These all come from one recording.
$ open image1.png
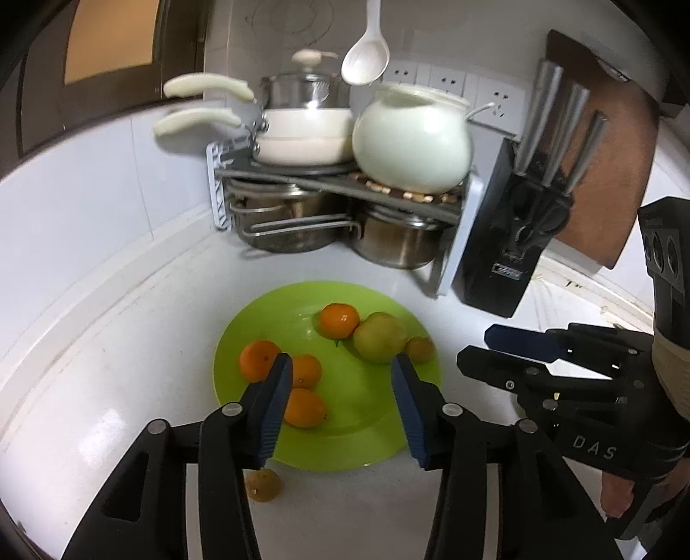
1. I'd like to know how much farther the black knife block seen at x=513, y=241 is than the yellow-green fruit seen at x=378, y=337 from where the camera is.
About 37 millimetres
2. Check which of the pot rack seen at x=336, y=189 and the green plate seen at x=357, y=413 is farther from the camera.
The pot rack
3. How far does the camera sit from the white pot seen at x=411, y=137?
About 239 millimetres
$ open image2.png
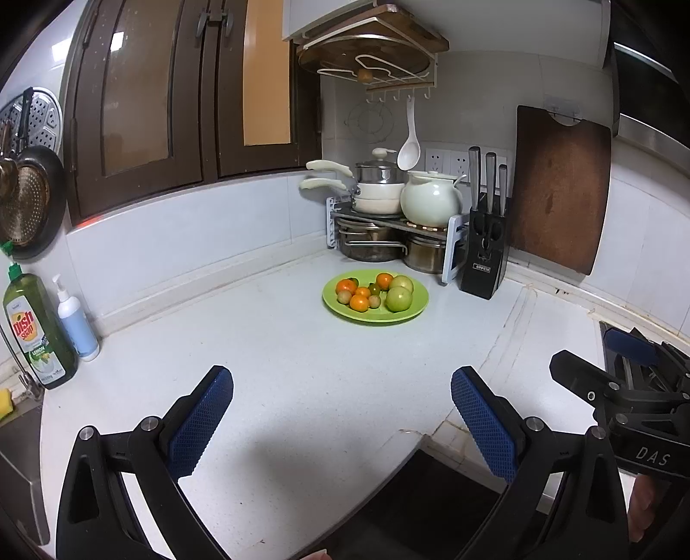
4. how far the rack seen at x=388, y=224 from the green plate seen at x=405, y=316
About 282 millimetres
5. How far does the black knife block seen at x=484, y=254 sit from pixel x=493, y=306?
About 116 millimetres
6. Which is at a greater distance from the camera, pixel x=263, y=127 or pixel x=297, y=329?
Pixel x=263, y=127
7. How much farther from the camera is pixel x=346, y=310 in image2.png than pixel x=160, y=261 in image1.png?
145 millimetres
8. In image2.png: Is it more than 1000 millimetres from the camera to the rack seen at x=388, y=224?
No
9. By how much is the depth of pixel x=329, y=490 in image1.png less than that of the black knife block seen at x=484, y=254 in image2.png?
363 millimetres
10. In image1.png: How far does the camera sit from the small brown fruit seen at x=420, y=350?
About 248 millimetres
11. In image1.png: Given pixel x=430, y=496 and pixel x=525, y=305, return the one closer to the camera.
Pixel x=430, y=496
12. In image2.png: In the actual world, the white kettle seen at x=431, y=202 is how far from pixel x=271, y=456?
About 566 millimetres
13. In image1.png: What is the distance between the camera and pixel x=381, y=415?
About 212 millimetres
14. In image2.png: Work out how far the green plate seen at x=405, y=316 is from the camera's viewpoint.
About 466 millimetres
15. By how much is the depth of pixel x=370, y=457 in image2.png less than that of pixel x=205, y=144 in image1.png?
102 millimetres
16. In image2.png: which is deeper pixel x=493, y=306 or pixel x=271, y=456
Pixel x=493, y=306
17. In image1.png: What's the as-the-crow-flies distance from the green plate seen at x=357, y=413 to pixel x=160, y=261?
About 367 millimetres
